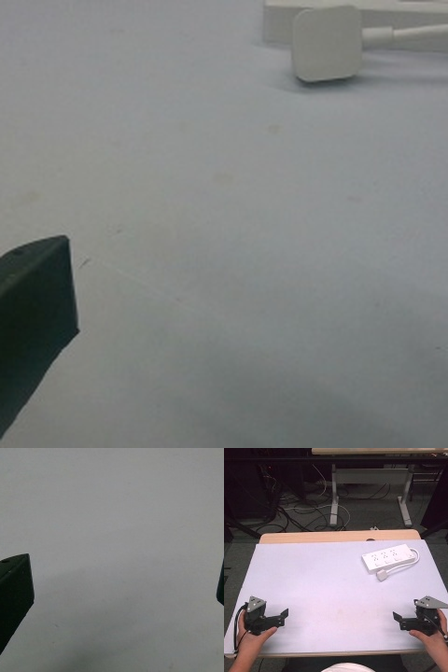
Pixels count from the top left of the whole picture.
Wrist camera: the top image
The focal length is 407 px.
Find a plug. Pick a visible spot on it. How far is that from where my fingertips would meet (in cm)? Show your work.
Where the fingertips would meet: pixel (262, 254), depth ≈ 11.2 cm
Plug: pixel (325, 44), depth ≈ 21.4 cm
Forward = object depth - fingertip depth = 21.4 - 11.2 = 10.2 cm
Right of the fingertips ≈ 4.2 cm
Down from the fingertips ≈ -10.4 cm
Total distance = √(forward² + right² + down²) = √(10.2² + 4.2² + (-10.4)²) = 15.2 cm
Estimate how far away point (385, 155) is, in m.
0.192
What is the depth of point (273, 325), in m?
0.141
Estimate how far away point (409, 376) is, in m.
0.128
